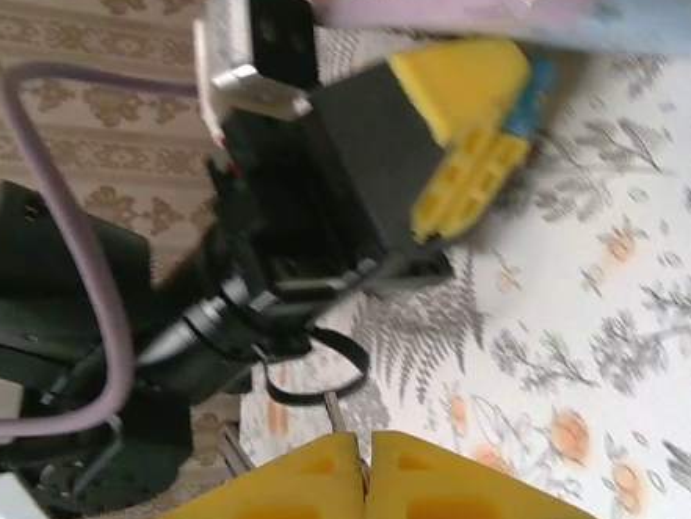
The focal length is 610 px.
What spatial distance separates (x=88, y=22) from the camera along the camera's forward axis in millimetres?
741

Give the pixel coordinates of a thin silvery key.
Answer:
[332, 411]

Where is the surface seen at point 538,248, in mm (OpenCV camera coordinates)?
(73, -4, 231)

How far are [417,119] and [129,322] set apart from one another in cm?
13.2

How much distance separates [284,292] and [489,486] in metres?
0.122

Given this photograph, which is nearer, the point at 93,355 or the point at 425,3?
the point at 425,3

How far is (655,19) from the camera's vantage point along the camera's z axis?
0.432ft

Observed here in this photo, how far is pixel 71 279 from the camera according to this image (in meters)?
0.215

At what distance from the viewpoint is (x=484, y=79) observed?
0.589 ft

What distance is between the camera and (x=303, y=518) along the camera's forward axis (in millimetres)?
73

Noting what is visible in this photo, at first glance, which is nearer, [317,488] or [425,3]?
[317,488]

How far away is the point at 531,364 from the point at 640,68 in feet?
0.368

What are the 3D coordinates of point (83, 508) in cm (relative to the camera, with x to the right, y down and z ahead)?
(-11.7, 11.1, 27.8)

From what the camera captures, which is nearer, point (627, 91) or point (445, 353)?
point (627, 91)

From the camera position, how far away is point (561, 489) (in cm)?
21.7

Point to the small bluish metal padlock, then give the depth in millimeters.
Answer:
(535,91), 187 millimeters

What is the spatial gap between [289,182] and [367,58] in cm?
22.0

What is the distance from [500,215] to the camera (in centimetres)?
25.3

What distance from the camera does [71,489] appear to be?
0.272m
